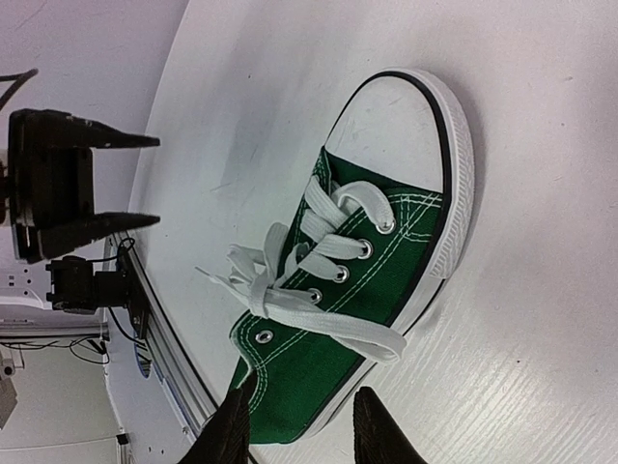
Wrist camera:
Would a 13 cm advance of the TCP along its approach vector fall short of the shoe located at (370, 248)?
No
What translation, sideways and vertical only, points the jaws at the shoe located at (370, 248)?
The alignment correction needed for the shoe located at (370, 248) in the gripper's frame is 3.0 cm to the right and 1.3 cm up.
